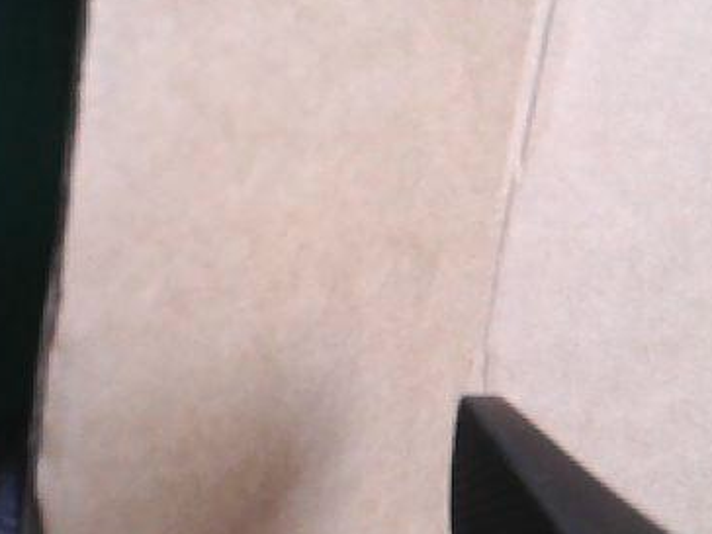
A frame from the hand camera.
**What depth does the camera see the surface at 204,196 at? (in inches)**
4.3

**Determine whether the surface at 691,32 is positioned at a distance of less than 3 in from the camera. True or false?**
false

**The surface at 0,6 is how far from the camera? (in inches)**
4.6

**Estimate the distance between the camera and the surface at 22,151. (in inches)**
4.9

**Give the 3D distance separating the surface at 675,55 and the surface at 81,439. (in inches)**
5.1

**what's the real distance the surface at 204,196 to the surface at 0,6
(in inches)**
1.5

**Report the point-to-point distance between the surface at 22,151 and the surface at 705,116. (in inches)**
5.0

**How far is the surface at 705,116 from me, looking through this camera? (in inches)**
7.4

